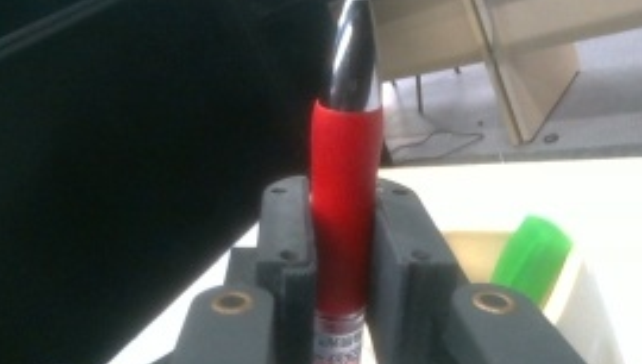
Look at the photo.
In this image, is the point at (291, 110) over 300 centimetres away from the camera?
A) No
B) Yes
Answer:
A
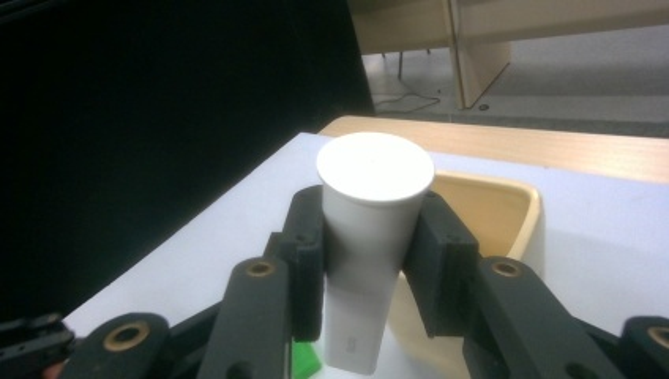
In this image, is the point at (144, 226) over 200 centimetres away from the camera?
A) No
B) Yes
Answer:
A
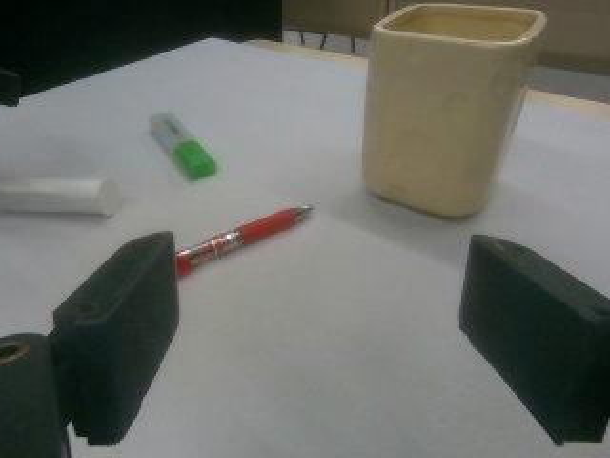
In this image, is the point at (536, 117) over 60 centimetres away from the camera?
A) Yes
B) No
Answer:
B
